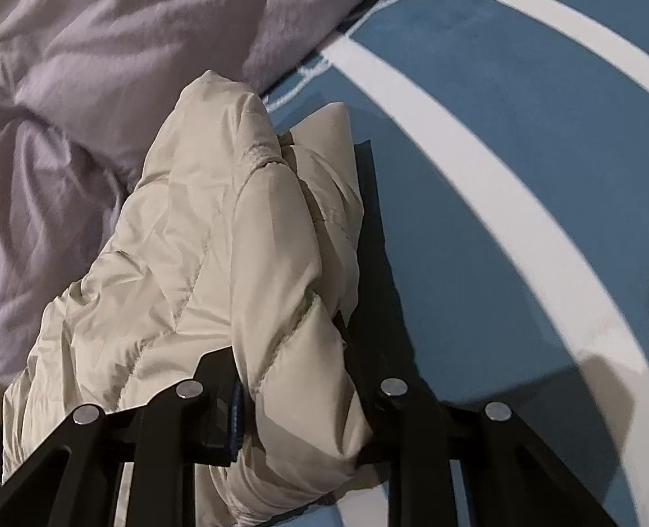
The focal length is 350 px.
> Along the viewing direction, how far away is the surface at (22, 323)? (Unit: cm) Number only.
37.2
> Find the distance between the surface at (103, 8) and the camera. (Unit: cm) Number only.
18.3
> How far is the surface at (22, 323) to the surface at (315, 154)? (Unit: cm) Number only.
52.4
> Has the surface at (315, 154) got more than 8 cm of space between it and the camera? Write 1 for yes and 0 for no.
1
